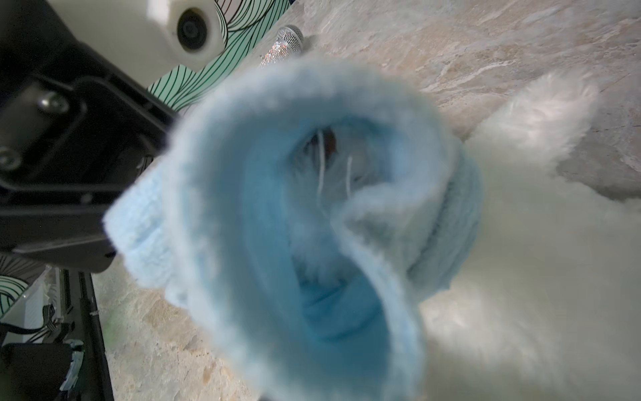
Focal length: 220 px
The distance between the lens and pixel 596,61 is 19.9 cm.
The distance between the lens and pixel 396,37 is 33.5 cm.
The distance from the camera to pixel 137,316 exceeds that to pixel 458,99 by 4.6 cm.
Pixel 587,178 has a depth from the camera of 16.0 cm.
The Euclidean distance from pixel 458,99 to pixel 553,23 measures 12.3 cm.
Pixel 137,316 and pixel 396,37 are 50.3 cm apart.
